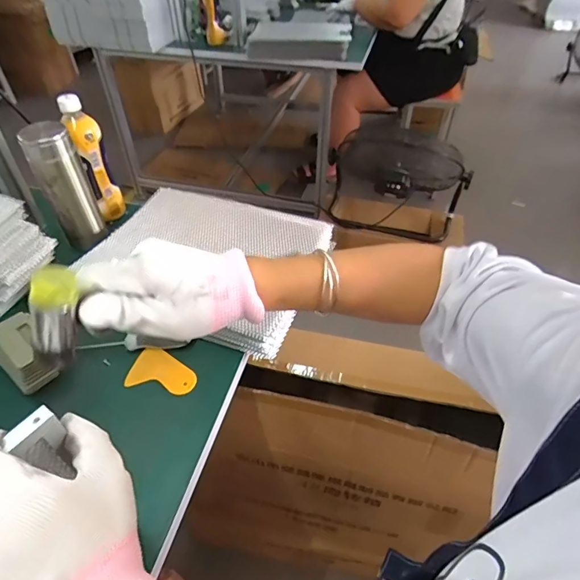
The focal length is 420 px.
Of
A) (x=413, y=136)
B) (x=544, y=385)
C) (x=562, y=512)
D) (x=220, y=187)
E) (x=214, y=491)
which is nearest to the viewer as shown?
(x=562, y=512)

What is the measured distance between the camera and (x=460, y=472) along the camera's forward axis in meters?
0.571

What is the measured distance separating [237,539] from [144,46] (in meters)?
1.543

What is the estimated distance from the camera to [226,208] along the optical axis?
2.443 ft

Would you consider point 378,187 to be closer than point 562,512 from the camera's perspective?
No

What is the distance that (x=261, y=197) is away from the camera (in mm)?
1869

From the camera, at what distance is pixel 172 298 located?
263 mm

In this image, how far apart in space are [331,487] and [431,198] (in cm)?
166.9

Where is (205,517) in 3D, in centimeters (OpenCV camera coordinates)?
(-18.7, 50.2, 93.1)

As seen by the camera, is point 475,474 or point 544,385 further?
point 475,474

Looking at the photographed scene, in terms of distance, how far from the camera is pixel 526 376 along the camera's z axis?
0.895ft

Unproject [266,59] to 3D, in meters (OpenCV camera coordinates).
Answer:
(-0.081, -0.809, 1.479)

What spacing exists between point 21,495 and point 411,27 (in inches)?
74.02

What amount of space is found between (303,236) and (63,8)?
4.673 ft

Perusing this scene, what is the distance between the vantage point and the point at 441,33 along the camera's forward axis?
1.623 m

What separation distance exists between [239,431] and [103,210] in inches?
18.18

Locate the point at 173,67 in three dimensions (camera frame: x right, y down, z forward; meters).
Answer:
(-0.674, -1.280, 2.430)

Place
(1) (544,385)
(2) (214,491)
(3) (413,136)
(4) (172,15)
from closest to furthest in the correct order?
(1) (544,385) < (2) (214,491) < (3) (413,136) < (4) (172,15)

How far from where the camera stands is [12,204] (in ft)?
1.925

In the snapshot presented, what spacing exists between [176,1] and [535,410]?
1782 millimetres

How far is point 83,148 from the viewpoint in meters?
0.689

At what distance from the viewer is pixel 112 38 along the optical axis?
1.497m

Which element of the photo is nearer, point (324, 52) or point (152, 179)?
point (324, 52)
